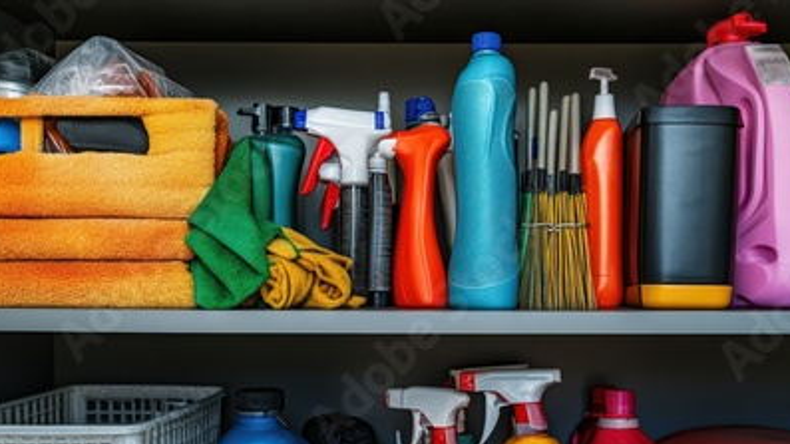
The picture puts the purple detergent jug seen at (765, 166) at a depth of one hundred eleven centimetres.
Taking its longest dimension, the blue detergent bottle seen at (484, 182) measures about twenty-six centimetres.
